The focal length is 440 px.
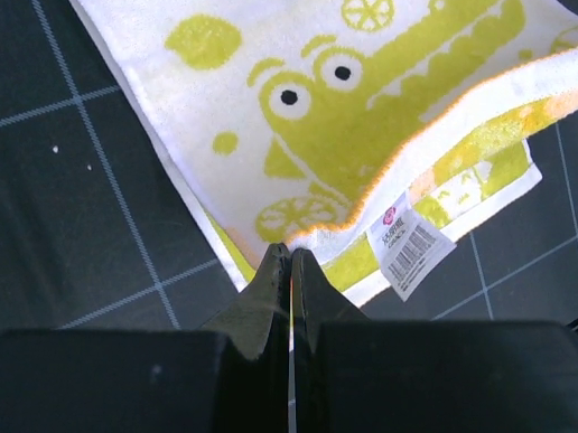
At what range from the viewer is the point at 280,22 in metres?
0.245

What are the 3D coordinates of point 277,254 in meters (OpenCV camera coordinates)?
(-0.004, 0.012, 0.135)

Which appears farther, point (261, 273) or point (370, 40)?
point (370, 40)

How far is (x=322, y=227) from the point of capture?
0.148 m

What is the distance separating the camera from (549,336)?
3.4cm

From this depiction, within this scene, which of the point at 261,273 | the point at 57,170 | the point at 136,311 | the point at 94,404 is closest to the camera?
the point at 94,404

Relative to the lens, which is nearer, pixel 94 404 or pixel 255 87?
pixel 94 404

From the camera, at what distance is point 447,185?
300mm

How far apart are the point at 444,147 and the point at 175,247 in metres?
0.154

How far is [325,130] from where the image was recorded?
24.7 cm

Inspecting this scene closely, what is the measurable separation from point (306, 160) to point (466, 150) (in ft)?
0.271

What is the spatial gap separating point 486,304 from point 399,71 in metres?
0.194

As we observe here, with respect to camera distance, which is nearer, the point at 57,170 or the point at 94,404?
the point at 94,404

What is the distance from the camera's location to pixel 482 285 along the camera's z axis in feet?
1.090

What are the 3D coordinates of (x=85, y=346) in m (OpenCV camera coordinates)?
(-0.016, 0.010, 0.034)

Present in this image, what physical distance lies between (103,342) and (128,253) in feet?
0.730

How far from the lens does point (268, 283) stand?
10.9cm

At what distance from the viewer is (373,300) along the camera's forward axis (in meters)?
0.300

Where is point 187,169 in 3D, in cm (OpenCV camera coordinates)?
(-5.4, -2.5, 23.4)

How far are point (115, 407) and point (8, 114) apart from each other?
0.233 m

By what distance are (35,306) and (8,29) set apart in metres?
0.139

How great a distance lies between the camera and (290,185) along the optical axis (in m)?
0.233

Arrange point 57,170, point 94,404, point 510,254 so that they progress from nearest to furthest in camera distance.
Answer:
point 94,404, point 57,170, point 510,254
